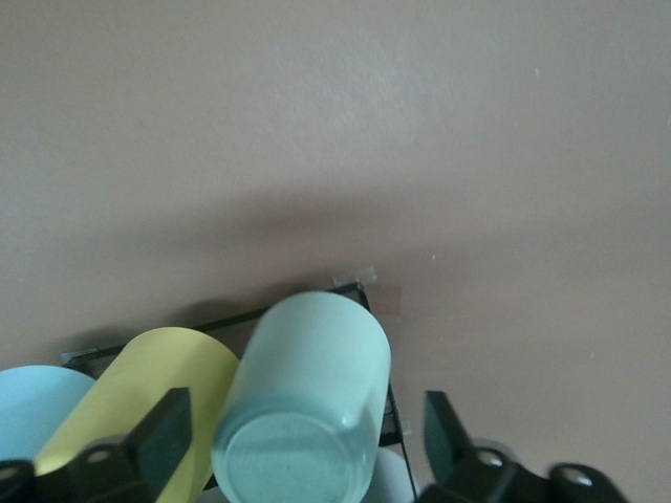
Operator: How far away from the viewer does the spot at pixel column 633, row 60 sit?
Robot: 26.3 centimetres
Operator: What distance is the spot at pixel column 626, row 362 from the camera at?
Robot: 31.3 centimetres
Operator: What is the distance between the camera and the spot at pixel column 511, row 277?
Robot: 29.4 centimetres
